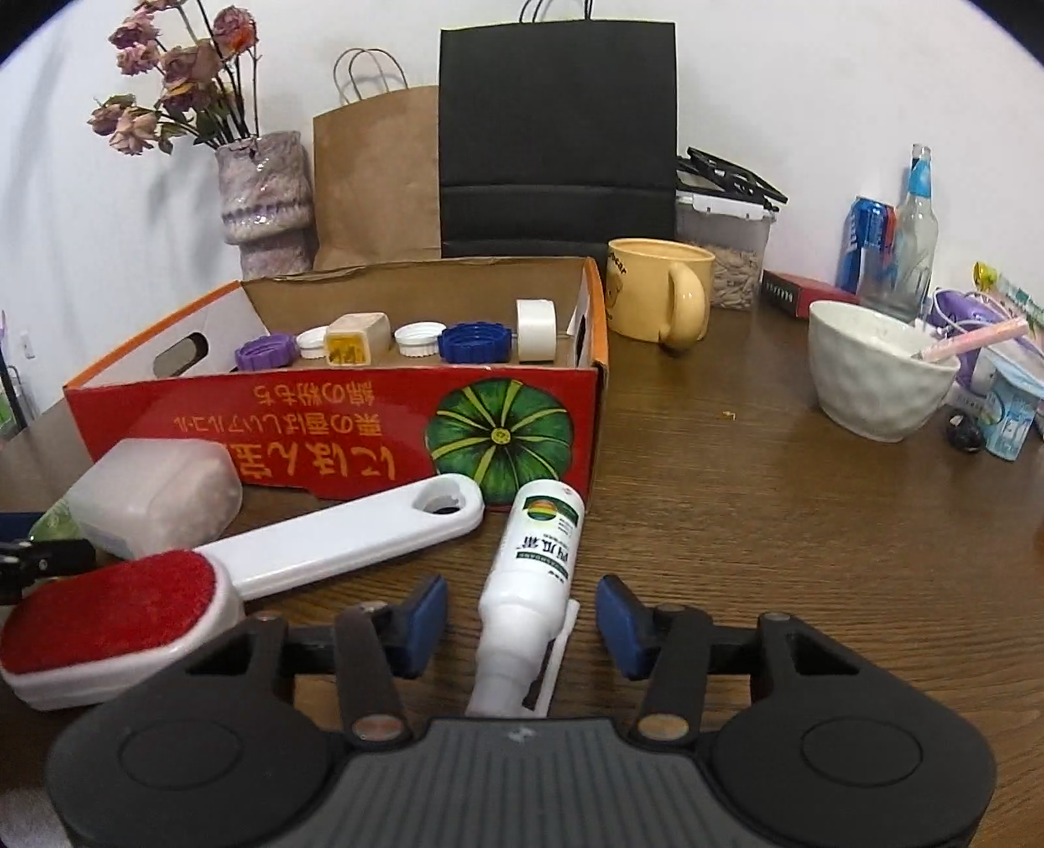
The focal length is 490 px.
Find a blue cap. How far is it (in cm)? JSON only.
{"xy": [476, 342], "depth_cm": 34.0}
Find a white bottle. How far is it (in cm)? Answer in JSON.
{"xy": [523, 602], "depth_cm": 14.4}
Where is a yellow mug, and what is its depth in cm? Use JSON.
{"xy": [658, 284], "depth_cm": 36.1}
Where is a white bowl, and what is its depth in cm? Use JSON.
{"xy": [879, 393], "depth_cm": 23.7}
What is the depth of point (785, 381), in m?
0.34
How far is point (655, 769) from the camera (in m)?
0.05
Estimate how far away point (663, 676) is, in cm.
7.0
